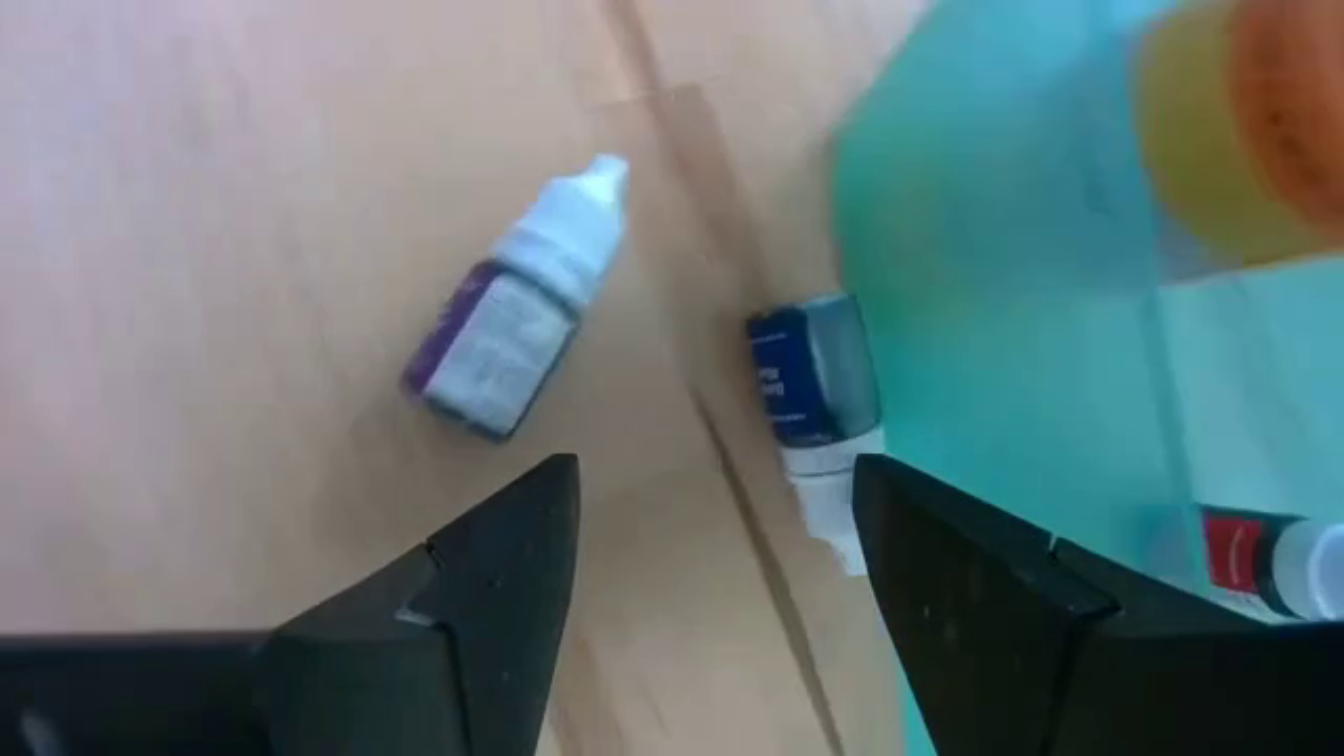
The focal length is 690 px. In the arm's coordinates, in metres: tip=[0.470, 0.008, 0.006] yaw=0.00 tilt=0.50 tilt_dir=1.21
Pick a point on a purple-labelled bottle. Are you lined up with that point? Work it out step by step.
Purple-labelled bottle: pixel (509, 299)
Spot straight below the gripper: (713, 487)
Error right in the picture ≈ -0.036 m
Error up in the picture ≈ 0.030 m
Picture right, in the arm's axes = (cos(yaw), sin(yaw)) = (cos(0.00), sin(0.00)) = (1.000, 0.000)
Picture up, in the arm's axes = (-sin(yaw), cos(yaw)) = (0.000, 1.000)
Move = error right × picture right + error up × picture up = -0.036 × (1.000, 0.000) + 0.030 × (0.000, 1.000) = (-0.036, 0.030) m
Goal = tip + move = (0.470, 0.008) + (-0.036, 0.030) = (0.434, 0.038) m
Length of the move = √((-0.036)² + 0.030²) = 0.047 m
Lined up (within 0.02 m)? 0.047 ≥ 0.02, so no
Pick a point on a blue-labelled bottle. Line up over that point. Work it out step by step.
Blue-labelled bottle: pixel (809, 410)
Spot straight below the gripper: (713, 487)
Error right in the picture ≈ 0.013 m
Error up in the picture ≈ 0.013 m
Picture right, in the arm's axes = (cos(yaw), sin(yaw)) = (cos(0.00), sin(0.00)) = (1.000, 0.000)
Picture up, in the arm's axes = (-sin(yaw), cos(yaw)) = (0.000, 1.000)
Move = error right × picture right + error up × picture up = 0.013 × (1.000, 0.000) + 0.013 × (0.000, 1.000) = (0.013, 0.013) m
Goal = tip + move = (0.470, 0.008) + (0.013, 0.013) = (0.483, 0.021) m
Length of the move = √(0.013² + 0.013²) = 0.018 m
Lined up already (within 0.02 m)? 0.018 < 0.02, so yes
